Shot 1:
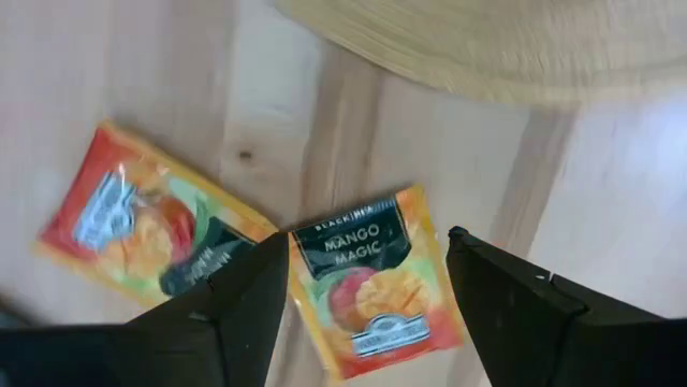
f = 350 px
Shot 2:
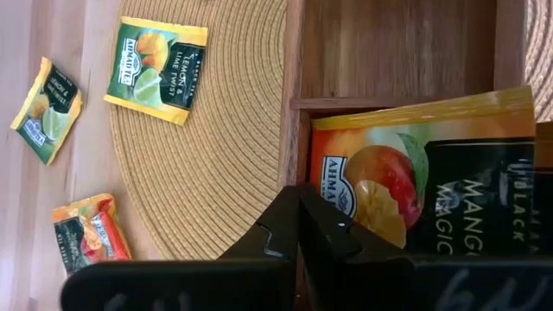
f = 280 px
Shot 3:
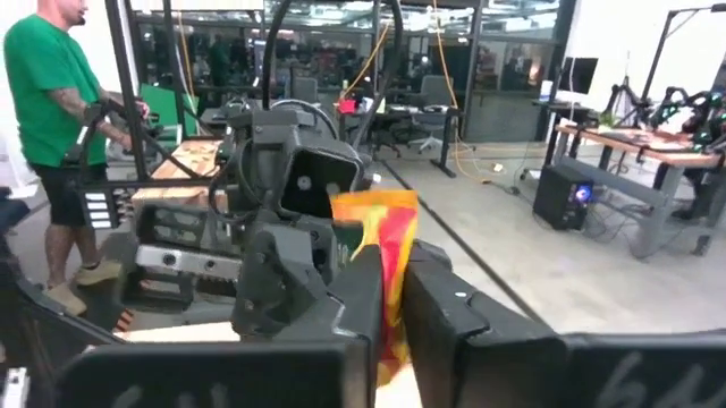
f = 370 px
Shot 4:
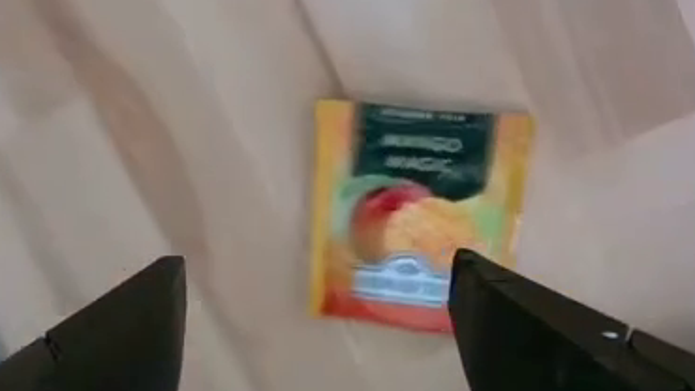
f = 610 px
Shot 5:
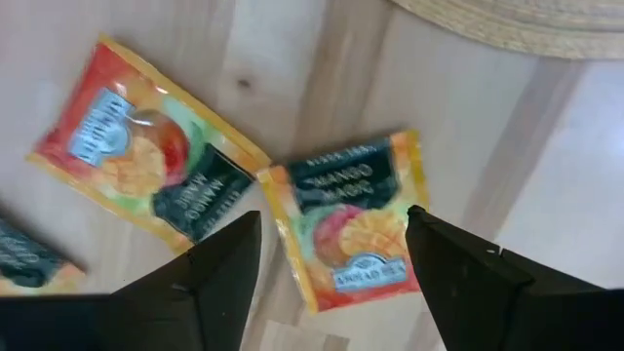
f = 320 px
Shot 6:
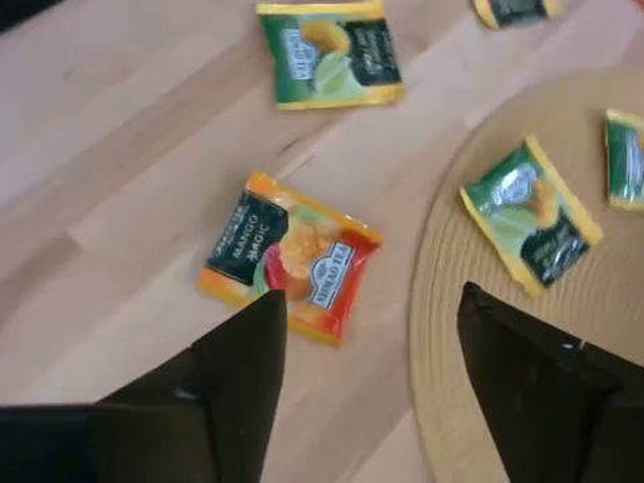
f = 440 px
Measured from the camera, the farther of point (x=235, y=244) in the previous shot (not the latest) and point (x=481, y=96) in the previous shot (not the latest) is point (x=481, y=96) in the previous shot (not the latest).
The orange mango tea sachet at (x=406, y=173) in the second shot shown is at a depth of 3.6 inches.
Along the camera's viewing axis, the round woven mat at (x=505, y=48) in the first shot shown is 4.8 inches out.
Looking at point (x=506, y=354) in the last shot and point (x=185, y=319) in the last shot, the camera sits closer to point (x=506, y=354) in the last shot.
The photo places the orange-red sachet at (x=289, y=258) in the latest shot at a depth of 8.6 inches.
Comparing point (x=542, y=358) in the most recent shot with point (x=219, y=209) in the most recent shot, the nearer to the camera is point (x=542, y=358) in the most recent shot.
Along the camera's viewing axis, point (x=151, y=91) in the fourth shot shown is 8.2 inches out.
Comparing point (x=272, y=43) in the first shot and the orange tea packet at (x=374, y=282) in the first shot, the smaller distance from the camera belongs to point (x=272, y=43) in the first shot.
